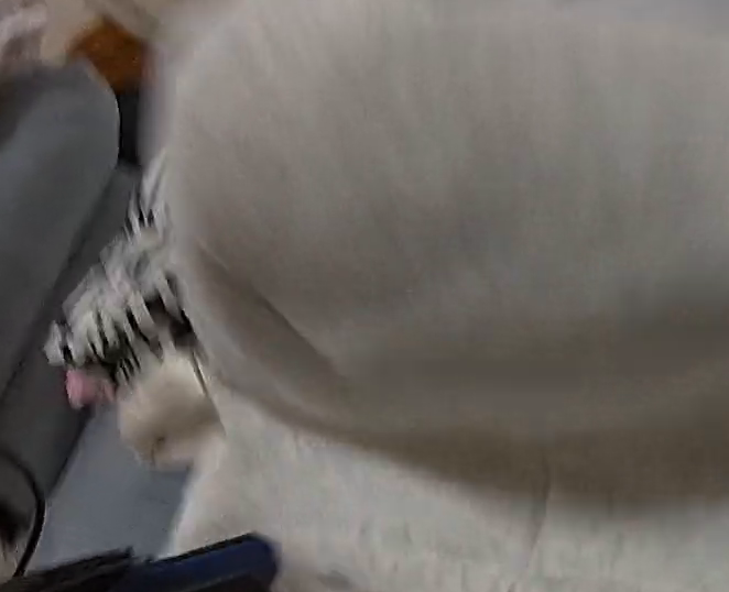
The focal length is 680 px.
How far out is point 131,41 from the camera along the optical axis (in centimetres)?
160.3

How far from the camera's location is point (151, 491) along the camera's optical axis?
0.555 meters

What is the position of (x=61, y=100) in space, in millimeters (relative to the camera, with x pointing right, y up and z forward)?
(-468, 311, 920)

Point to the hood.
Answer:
(653, 281)

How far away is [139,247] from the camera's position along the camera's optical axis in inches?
16.88

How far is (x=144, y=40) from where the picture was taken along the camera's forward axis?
156.5cm

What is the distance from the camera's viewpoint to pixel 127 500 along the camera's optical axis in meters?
0.587

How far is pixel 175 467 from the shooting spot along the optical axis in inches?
20.70

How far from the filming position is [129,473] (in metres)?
0.630

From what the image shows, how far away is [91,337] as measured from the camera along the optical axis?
17.94 inches
